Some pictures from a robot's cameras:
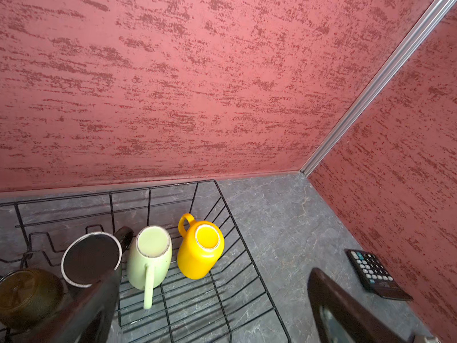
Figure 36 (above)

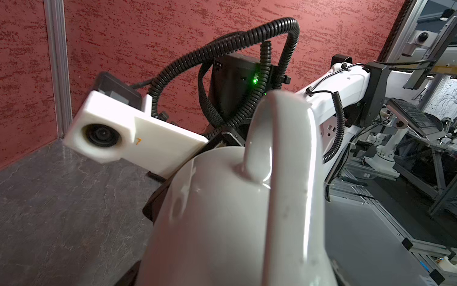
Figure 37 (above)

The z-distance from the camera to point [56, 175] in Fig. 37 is 56.6 cm.
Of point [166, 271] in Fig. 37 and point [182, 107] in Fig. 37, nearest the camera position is point [166, 271] in Fig. 37.
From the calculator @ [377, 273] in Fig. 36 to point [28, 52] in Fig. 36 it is 96.3 cm.
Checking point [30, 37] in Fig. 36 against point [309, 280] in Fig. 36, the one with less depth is point [309, 280] in Fig. 36.
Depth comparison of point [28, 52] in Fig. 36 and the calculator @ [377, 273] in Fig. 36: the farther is the calculator @ [377, 273] in Fig. 36.
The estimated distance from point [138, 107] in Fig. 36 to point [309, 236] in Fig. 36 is 62.4 cm.
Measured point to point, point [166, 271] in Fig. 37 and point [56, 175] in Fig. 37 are 68.2 cm apart.
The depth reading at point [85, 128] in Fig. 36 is 39.0 cm.
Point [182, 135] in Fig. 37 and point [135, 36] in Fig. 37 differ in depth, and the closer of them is point [182, 135] in Fig. 37.
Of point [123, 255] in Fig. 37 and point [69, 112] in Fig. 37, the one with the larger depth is point [69, 112] in Fig. 37.
